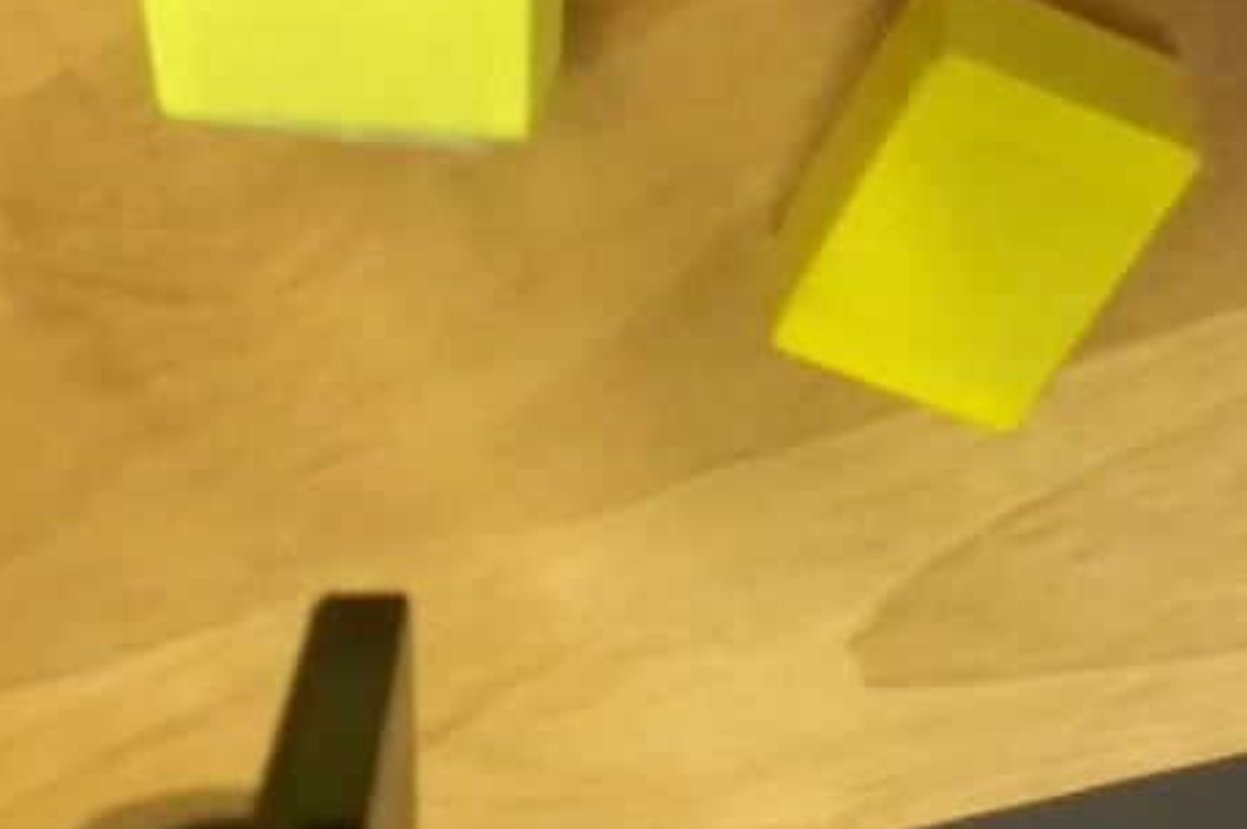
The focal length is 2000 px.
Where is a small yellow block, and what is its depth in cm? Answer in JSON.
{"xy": [1008, 154], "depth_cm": 18.4}
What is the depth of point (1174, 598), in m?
0.245
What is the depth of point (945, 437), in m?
0.232
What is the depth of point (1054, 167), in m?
0.184
